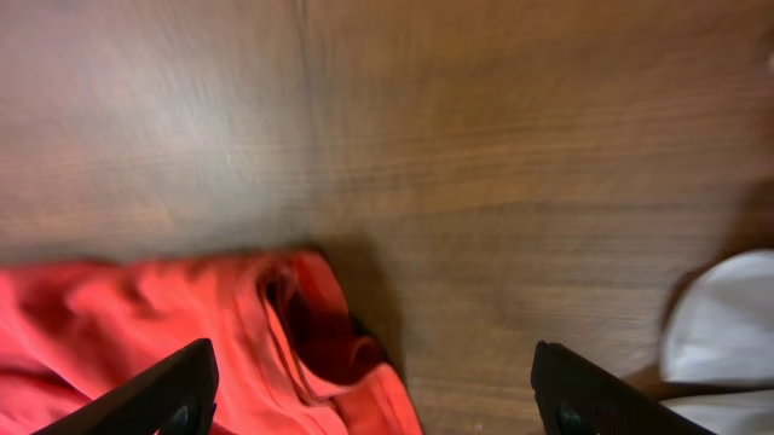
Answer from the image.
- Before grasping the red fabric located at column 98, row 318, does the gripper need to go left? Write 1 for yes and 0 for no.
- 1
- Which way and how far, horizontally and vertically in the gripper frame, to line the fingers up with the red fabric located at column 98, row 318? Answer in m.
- To line the gripper up with the red fabric located at column 98, row 318 in its own frame, it should move 0.130 m to the left and 0.044 m down.
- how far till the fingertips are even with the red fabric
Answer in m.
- The along-axis distance from the fingertips to the red fabric works out to 0.069 m.
